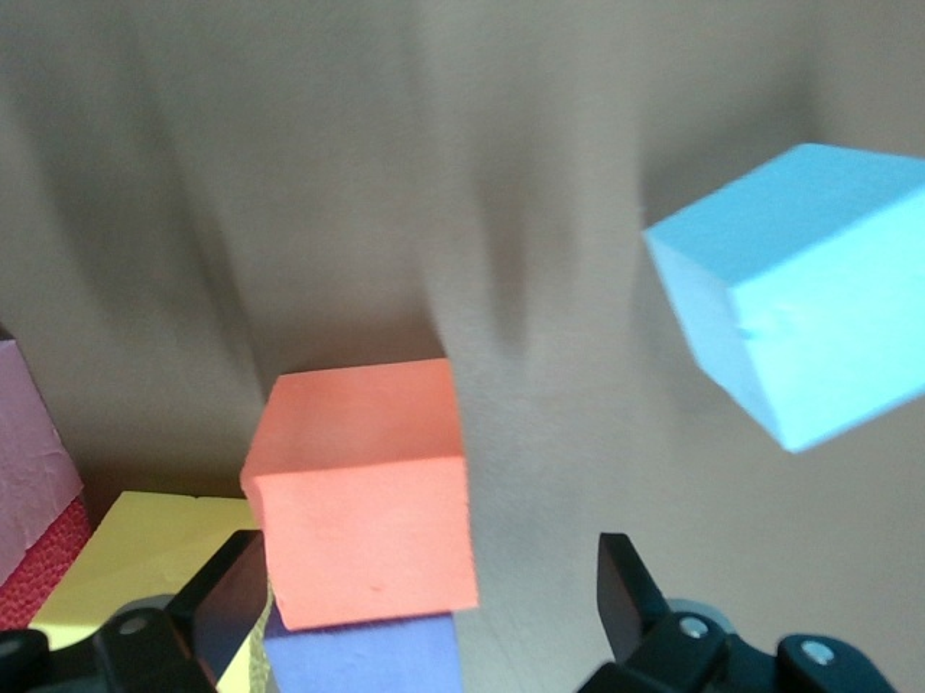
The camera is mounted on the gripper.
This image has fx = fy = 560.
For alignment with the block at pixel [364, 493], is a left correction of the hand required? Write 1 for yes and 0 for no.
1
